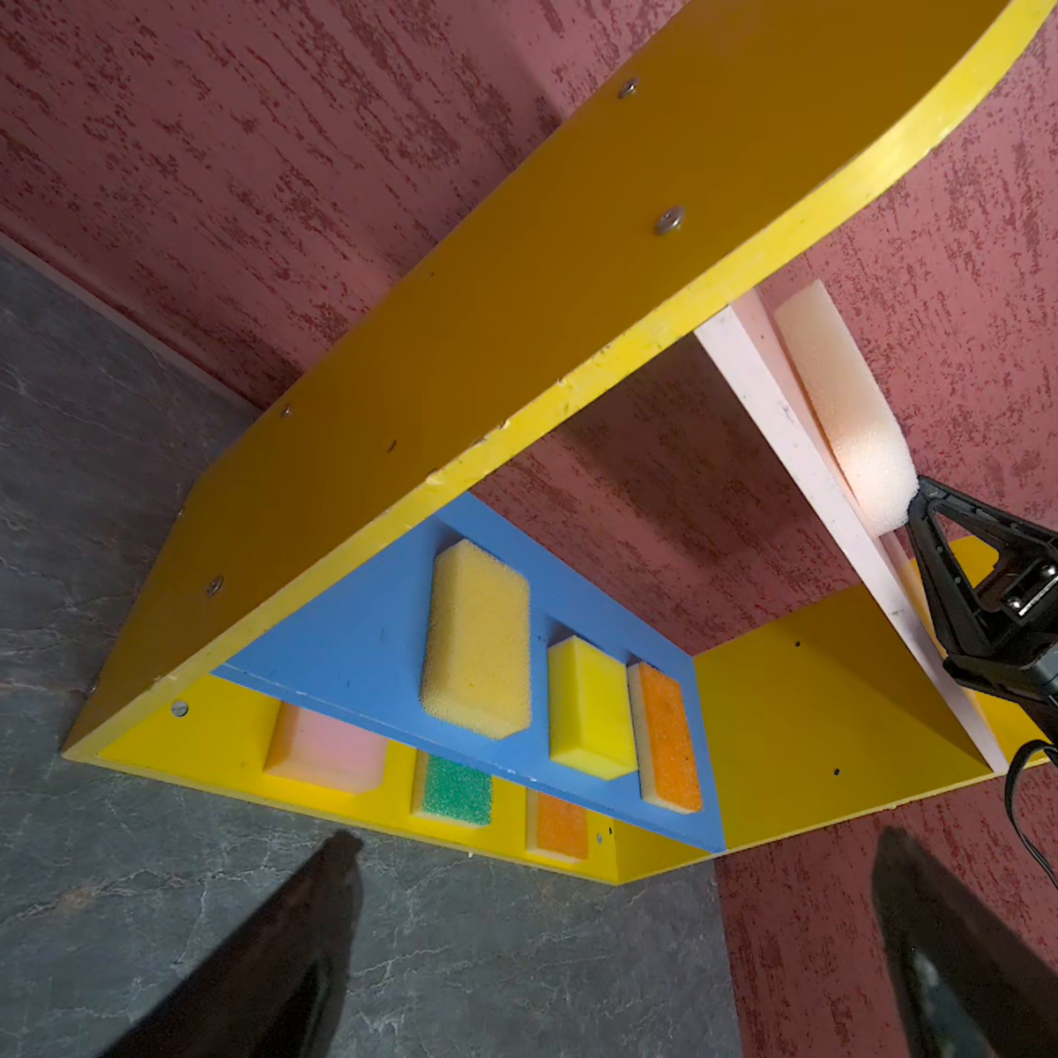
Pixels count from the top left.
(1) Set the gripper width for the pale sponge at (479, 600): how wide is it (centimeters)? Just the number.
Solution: 6.9
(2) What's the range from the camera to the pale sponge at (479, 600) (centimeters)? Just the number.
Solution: 40.0
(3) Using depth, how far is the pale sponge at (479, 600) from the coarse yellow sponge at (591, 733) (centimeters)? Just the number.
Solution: 12.3
